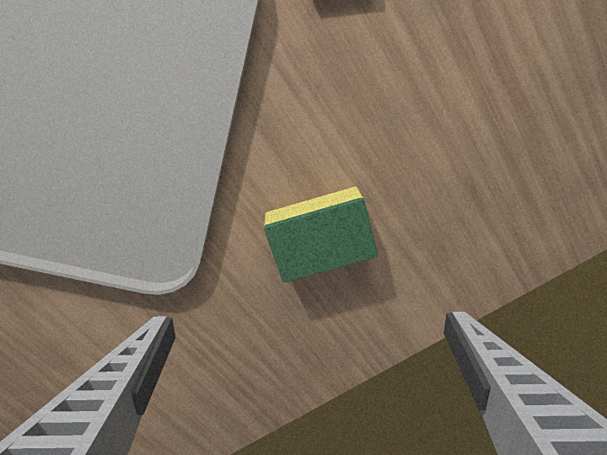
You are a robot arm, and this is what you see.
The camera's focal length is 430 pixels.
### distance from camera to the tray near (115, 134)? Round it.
Around 36 cm.

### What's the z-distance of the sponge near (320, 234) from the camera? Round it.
It's 37 cm away.

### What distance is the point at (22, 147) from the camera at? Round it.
The point at (22, 147) sits about 36 cm away.

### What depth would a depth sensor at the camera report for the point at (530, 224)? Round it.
About 42 cm from the camera.

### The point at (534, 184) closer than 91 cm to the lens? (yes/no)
Yes

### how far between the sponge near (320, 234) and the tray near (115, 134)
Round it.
Approximately 19 cm.

